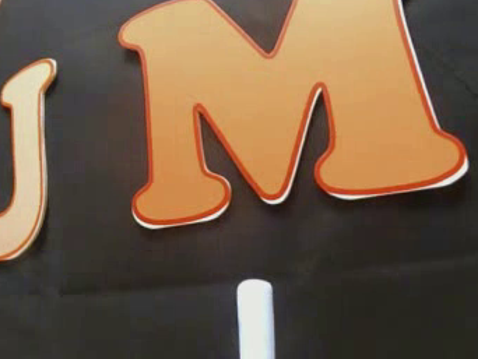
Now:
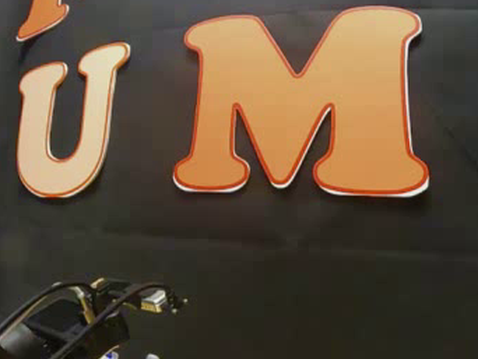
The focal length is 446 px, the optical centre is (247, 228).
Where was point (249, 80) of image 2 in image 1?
[208, 72]
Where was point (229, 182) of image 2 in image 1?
[207, 207]
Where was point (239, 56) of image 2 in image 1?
[190, 45]
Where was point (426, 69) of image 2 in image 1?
[429, 24]
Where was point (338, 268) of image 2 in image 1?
[377, 296]
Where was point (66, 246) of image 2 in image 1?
[24, 317]
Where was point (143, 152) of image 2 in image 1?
[91, 188]
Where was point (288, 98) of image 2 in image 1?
[263, 86]
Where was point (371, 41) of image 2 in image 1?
[353, 0]
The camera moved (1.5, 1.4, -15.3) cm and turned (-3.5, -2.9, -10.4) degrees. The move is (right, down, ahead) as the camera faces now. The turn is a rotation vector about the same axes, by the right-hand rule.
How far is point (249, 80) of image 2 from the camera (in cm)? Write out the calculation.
Same point in image 1: (208, 72)
Lens distortion: too large to triangulate
Depth by eye ≈ 60.6 cm
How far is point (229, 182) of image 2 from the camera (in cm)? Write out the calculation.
Same point in image 1: (207, 207)
Lens distortion: too large to triangulate
Depth by eye ≈ 61.5 cm
